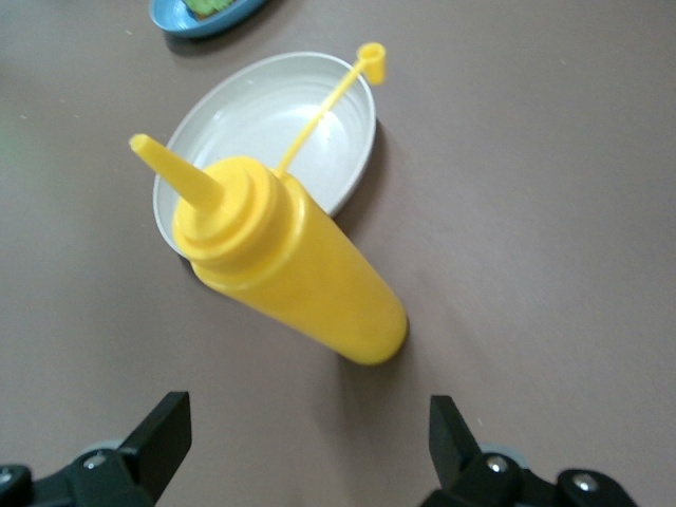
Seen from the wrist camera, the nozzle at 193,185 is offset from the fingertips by 0.031 m to the left.
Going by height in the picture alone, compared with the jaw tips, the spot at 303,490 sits lower.
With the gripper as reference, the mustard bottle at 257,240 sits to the left.
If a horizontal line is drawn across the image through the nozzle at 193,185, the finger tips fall below it.
